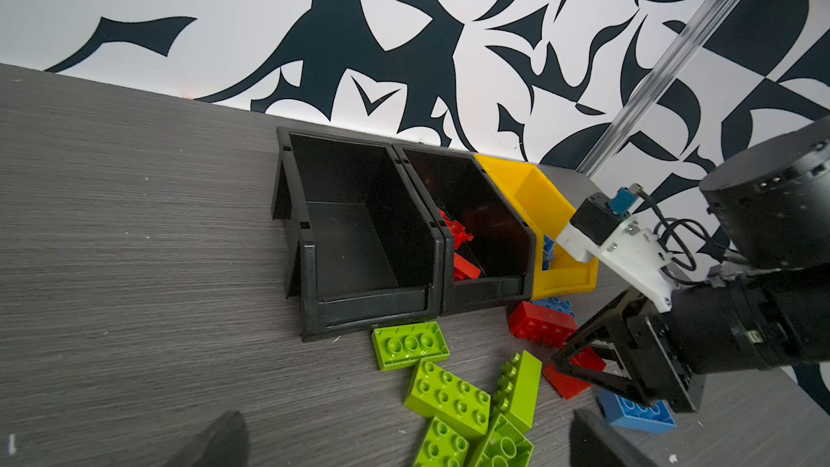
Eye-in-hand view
If the stray blue brick near <625, 414> were pushed directly away from the centre of the photo, which way would it move in the image, right or left?

right

If the gripper closed right now aiming at the stray blue brick near <625, 414>, on which side of the stray blue brick near <625, 414>, from the camera's view, would the gripper close, right or left?

left

Imagine arms parked at each side of the frame. Which arm, left or right, would need to stretch more to reach the blue lego near <549, 251>?

left

